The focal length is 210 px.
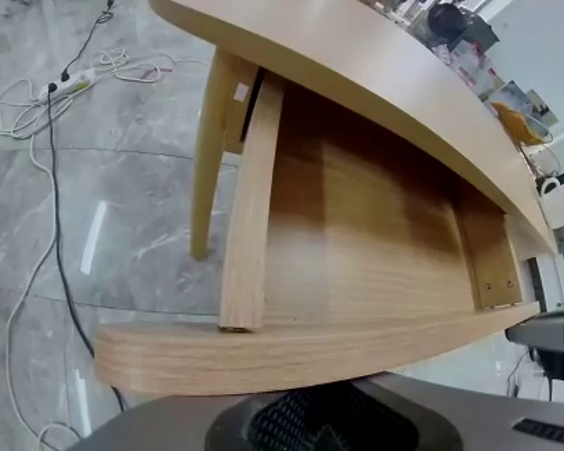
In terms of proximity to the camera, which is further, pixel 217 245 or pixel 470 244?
pixel 217 245

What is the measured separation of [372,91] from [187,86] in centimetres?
86.1

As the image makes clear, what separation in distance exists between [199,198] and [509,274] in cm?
46.3

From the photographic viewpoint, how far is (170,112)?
647mm

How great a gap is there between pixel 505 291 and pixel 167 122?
907mm

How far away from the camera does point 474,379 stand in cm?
54.0

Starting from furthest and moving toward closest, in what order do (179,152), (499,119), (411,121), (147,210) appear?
(499,119) → (179,152) → (147,210) → (411,121)

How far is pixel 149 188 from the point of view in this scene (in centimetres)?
52.8

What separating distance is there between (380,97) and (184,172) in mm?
574

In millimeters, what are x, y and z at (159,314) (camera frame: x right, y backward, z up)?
(-275, -416, -184)

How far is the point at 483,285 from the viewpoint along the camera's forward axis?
0.679ft

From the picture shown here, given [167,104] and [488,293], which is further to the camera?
[167,104]

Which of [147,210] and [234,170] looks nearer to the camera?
[147,210]

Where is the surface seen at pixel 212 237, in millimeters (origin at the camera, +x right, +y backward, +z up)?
(-173, -520, -27)

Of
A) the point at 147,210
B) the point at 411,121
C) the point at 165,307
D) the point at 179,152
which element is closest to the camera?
the point at 411,121

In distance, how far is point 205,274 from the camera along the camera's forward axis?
480 mm

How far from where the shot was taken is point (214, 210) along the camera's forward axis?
0.552m

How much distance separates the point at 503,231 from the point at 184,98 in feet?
3.071

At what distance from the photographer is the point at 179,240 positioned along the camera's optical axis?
497mm

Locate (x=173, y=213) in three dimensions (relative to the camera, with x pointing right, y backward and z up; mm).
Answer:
(-272, -519, 33)

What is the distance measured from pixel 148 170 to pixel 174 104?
0.286 m

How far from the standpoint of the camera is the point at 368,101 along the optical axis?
0.107 metres

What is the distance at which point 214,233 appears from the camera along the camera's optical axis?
527mm
